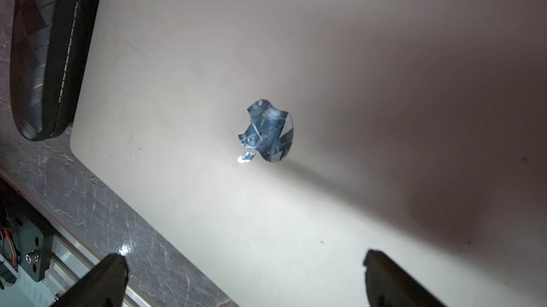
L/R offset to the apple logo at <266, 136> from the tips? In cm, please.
Right: 1.3 cm.

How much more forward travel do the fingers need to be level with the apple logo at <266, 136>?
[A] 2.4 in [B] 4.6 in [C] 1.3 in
[A]

